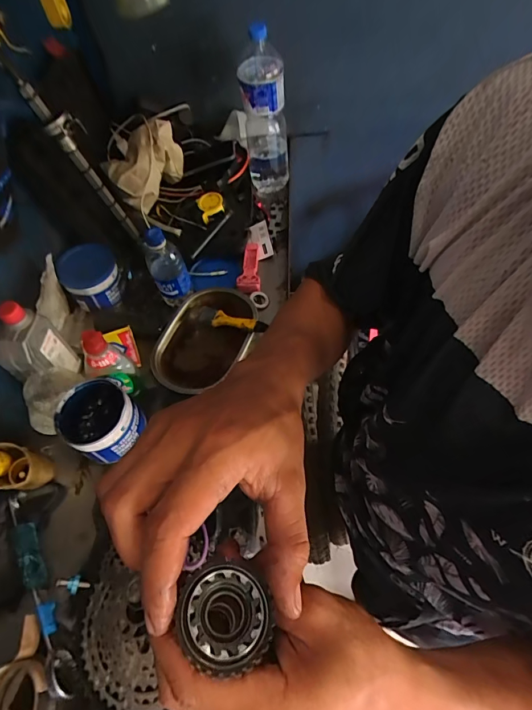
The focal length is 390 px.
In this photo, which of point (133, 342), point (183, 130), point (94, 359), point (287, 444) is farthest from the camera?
point (183, 130)

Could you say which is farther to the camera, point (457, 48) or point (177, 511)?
point (457, 48)

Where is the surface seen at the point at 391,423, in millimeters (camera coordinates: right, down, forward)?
(109, 60, 336)

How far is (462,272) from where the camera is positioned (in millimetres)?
240

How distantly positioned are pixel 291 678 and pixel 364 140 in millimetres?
1168

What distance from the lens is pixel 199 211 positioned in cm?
77.0

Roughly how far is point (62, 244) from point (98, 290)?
12.7cm

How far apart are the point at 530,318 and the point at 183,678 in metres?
0.242

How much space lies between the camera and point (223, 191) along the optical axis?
0.793 m

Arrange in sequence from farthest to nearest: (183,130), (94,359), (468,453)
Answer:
(183,130) → (94,359) → (468,453)

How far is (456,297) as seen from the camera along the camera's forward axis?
0.246 metres

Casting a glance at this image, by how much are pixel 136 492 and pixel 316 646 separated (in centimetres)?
12.1

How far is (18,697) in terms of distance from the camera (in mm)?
459

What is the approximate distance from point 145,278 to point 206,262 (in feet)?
0.429

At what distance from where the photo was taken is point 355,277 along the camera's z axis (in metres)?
0.366

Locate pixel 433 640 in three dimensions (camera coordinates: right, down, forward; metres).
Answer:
(0.209, 0.358, 0.483)

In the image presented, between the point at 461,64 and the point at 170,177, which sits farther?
the point at 461,64

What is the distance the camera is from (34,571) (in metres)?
0.495

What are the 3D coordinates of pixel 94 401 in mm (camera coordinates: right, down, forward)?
(-271, 74, 610)

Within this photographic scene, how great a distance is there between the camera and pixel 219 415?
21.2 centimetres

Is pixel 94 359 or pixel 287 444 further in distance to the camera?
pixel 94 359

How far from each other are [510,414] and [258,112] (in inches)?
28.80

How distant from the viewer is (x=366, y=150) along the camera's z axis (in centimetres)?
107.9
